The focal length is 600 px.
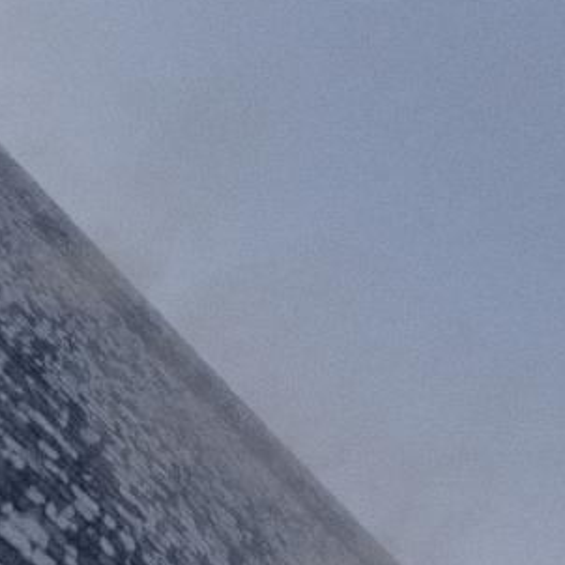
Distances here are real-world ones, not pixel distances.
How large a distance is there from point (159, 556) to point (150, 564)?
294 mm

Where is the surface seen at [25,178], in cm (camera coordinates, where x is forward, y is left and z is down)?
(1289, 567, -229)

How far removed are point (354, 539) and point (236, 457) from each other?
4.55 m

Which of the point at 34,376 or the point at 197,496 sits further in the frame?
the point at 197,496

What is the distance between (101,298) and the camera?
12.6 m

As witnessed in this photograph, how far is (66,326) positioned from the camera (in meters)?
10.5

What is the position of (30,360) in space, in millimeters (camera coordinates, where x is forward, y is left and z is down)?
(8931, 3791, 1152)

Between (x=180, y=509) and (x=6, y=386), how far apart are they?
3.52 metres

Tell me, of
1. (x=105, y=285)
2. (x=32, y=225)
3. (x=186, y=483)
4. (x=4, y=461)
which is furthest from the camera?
(x=105, y=285)

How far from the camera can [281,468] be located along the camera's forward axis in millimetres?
14703

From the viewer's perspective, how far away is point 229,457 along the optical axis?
12.8 meters

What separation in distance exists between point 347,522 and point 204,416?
5.24m

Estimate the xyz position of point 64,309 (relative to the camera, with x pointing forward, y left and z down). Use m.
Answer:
(10.87, 4.01, 0.48)

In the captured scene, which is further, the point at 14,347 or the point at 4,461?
the point at 14,347

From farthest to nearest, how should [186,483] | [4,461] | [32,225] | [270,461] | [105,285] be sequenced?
1. [270,461]
2. [105,285]
3. [32,225]
4. [186,483]
5. [4,461]

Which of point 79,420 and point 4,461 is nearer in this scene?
point 4,461

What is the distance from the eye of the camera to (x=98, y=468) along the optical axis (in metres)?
8.62

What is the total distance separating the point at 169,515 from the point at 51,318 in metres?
3.81

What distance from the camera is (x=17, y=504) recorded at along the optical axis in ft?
22.6

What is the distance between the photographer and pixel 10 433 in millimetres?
7529

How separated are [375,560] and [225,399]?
19.2 ft

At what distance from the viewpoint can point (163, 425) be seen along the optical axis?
36.8ft

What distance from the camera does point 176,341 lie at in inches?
555
